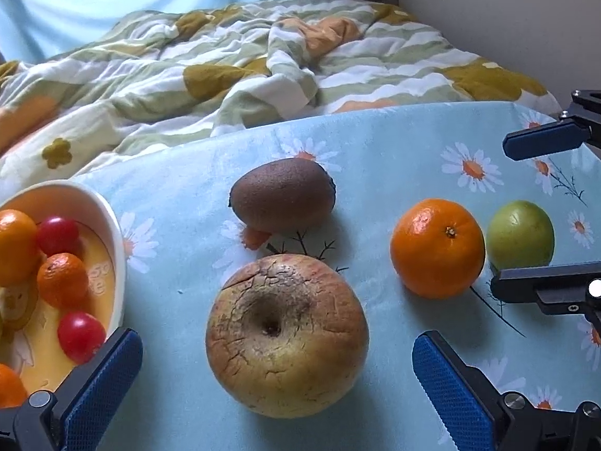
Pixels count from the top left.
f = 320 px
How far should the jaws open to grab the brown fruit seen at 288,194?
0.045 m
Can you tell me which is farther away, the blemished apple seen at 288,328 or the green apple seen at 520,232?
the green apple
Report the longest visible dimension of the brown fruit seen at 288,194.
0.066 m
Can you tell how far the brown fruit seen at 288,194 is from the camera?
0.189 m
